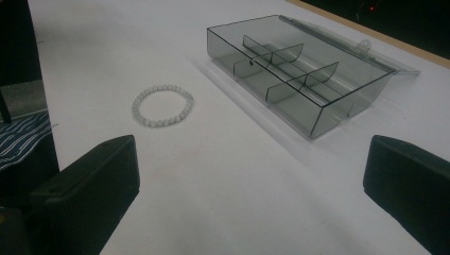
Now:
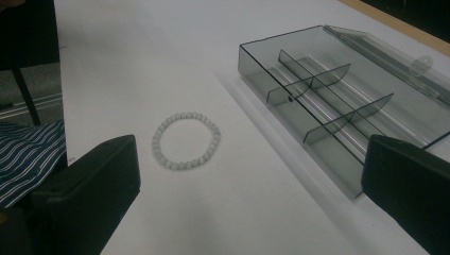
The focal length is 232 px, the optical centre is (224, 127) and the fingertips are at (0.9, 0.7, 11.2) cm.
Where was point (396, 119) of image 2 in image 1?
[344, 84]
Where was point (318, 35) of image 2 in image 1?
[275, 23]
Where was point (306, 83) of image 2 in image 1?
[266, 59]
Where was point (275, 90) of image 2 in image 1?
[239, 62]
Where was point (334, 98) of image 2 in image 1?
[294, 70]
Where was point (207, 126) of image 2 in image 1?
[181, 95]
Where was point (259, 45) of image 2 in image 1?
[224, 29]
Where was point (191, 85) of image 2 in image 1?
[166, 66]
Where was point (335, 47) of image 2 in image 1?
[290, 33]
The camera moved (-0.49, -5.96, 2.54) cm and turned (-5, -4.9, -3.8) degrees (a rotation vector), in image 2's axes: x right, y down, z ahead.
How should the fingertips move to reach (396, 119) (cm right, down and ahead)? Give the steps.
In image 1: (344, 84)
Lens distortion: small
Without the rotation = (344, 84) rotated by (5, 4.9, 3.8) degrees = (377, 69)
Parallax in y = 69 - 119 = -50 px
Pixels from centre = 69 - 127 = -58 px
Depth = (focal length · move down - pixels from centre · move ahead) / parallax = (232 · (-5.96) - (-58) · 2.54) / (-50) = (-1382.72 - (-147.32)) / (-50) = -1235.4 / (-50) = 24.7 cm
Right of the camera ≈ 18.5 cm
Down from the camera ≈ -0.8 cm
Offset = (right, down, depth) - fingertips = (18.5, -0.8, 24.7) - (0.9, 0.7, 11.2) = (17.6, -1.5, 13.5) cm
Between the fingers? no
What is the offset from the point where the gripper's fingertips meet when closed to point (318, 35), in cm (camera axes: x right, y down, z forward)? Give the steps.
In image 1: (275, 23)
Lens distortion: small
Without the rotation = (275, 23) rotated by (5, 4.9, 3.8) degrees = (307, -1)
Parallax in y = -1 - 35 = -36 px
Pixels from centre = -1 - 127 = -128 px
Depth = (focal length · move down - pixels from centre · move ahead) / parallax = (232 · (-5.96) - (-128) · 2.54) / (-36) = (-1382.72 - (-325.12)) / (-36) = -1057.6 / (-36) = 29.4 cm
Right of the camera ≈ 12.1 cm
Down from the camera ≈ -11.7 cm
Offset = (right, down, depth) - fingertips = (12.1, -11.7, 29.4) - (0.9, 0.7, 11.2) = (11.2, -12.4, 18.2) cm
Between the fingers? no
